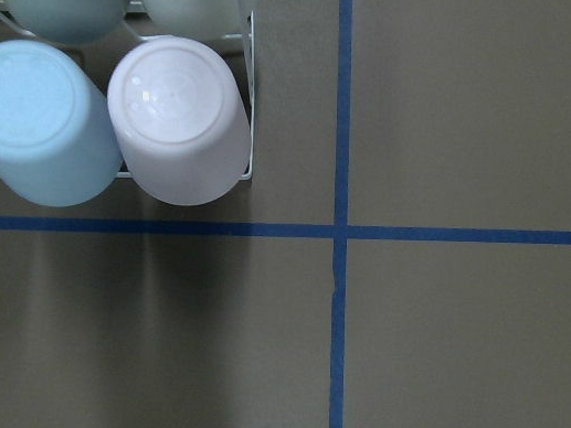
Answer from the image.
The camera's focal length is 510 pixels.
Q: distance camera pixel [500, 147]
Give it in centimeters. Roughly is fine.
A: 39 centimeters
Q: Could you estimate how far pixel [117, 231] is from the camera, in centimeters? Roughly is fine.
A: 37 centimeters
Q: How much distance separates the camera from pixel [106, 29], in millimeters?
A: 303 millimeters
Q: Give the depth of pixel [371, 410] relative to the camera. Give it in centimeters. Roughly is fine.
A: 37 centimeters
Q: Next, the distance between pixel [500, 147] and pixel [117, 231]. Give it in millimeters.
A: 293 millimeters
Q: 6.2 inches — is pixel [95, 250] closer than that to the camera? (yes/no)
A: no
